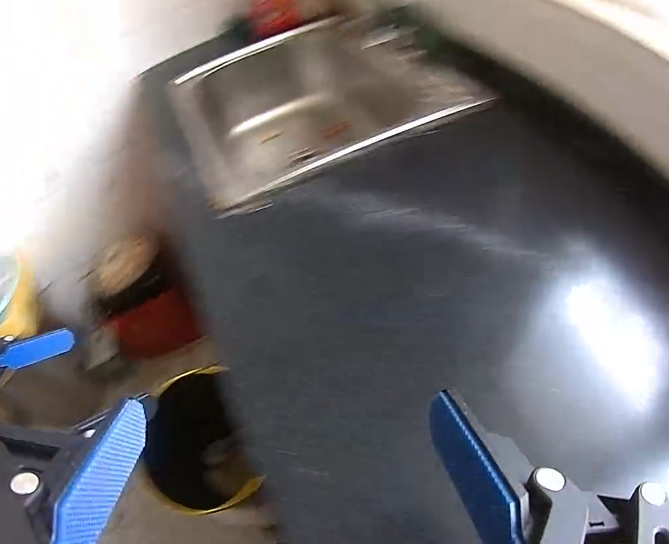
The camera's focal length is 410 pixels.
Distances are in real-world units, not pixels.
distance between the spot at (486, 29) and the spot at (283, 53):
44.3 centimeters
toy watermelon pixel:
no toy watermelon visible
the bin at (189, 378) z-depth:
64.6 centimeters
